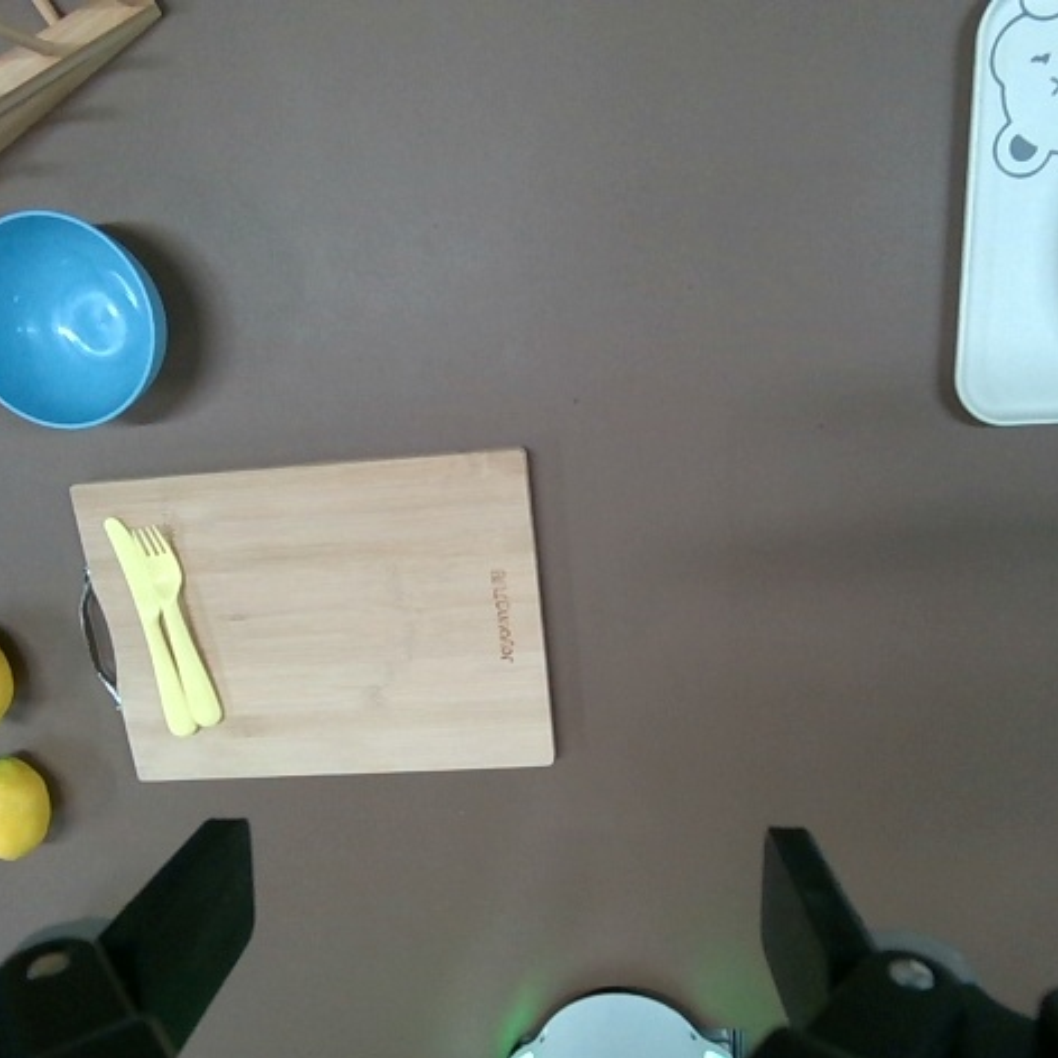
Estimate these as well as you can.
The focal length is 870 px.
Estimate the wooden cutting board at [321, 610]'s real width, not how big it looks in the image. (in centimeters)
23.8 cm
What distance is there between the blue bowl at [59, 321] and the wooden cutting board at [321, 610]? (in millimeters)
265 mm
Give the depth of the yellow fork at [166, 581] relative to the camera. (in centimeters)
63.0 cm
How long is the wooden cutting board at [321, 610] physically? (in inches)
13.9 in
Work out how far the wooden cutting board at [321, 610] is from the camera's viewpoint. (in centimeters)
63.4 cm
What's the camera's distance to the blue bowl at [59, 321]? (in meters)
0.588 m
